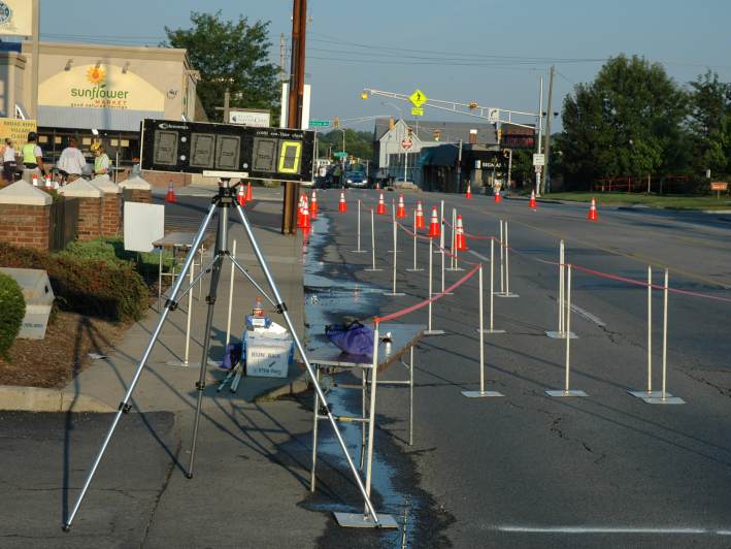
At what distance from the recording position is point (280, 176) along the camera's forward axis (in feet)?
22.1

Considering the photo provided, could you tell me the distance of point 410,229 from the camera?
31.6m

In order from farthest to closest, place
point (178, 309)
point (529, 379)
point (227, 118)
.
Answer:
point (227, 118) → point (178, 309) → point (529, 379)

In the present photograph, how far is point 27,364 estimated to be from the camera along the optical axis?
30.9 feet

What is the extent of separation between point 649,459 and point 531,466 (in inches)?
34.4

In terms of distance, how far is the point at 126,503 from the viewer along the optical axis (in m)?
6.21

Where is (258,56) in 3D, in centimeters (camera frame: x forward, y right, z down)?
(6966, -690, -1403)

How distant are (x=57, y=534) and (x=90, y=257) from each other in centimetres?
1019

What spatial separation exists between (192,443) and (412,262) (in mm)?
14944

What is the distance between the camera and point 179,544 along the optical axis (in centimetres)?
552

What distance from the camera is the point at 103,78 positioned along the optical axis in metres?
51.3

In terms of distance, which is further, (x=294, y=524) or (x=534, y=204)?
(x=534, y=204)

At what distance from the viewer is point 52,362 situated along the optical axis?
9.74m

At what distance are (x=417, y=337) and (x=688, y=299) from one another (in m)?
9.48

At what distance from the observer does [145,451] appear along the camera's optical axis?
24.4 feet

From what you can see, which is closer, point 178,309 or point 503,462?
point 503,462

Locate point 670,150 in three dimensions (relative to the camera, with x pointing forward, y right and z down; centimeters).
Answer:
(7330, 2076, -845)

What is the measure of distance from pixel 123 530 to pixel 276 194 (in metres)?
45.6

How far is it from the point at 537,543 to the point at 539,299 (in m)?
10.8

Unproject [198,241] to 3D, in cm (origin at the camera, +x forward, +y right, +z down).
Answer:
(659, -102, -20)

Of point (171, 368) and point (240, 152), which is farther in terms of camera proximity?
point (171, 368)

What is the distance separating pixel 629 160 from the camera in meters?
76.0

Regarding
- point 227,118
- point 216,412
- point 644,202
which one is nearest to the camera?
point 216,412
